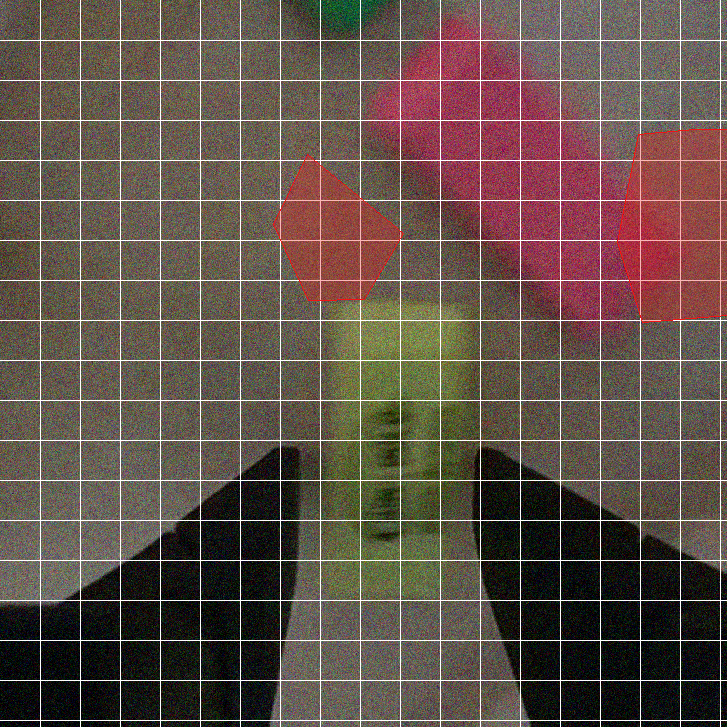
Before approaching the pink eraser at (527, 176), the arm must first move 1.9 cm right and 4.9 cm up.
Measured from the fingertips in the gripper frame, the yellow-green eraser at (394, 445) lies 0.0 cm right, 0.5 cm up and 0.4 cm forward.
